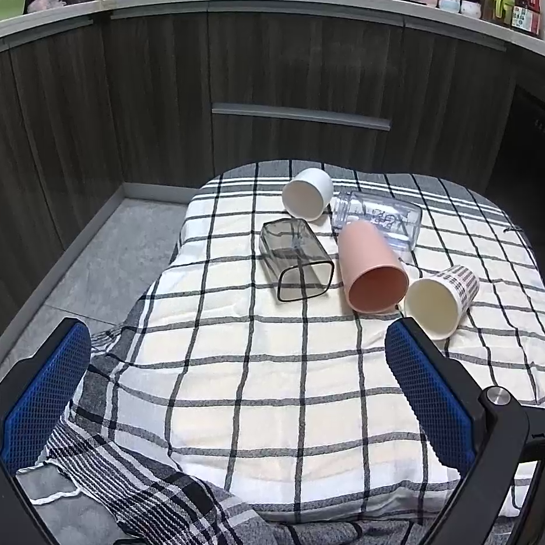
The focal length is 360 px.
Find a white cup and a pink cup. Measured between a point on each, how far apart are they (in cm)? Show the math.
White cup: pixel (308, 193), depth ≈ 51.6 cm
Pink cup: pixel (376, 282), depth ≈ 39.5 cm
Gap in the image plane ≈ 12.7 cm
Depth gap = 51.6 − 39.5 = 12.1 cm
Total distance = √(gap in the image plane² + depth gap²) = √(12.7² + 12.1²) = 17.5 cm
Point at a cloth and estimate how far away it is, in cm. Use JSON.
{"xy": [227, 398], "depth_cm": 30.9}
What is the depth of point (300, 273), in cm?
45.0
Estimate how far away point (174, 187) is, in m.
1.40
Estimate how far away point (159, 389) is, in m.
0.31
